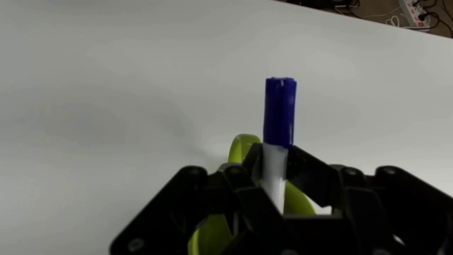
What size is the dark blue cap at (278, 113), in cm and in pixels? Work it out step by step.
Physical size ≈ 3.9 cm
Endpoints: (277, 144), (281, 78)
Size in pixels = √((281 - 277)² + (144 - 78)²) = 66 px
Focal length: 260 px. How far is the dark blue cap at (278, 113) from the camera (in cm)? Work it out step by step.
Depth = focal length · physical size / size in pixels = 260 · 3.9 / 66 = 15.4 cm
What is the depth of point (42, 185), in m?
0.231
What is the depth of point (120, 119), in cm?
25.8
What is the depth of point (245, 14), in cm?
31.7
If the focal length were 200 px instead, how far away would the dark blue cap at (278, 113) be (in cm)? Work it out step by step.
Depth = focal length · physical size / size in pixels = 200 · 3.9 / 66 = 11.8 cm
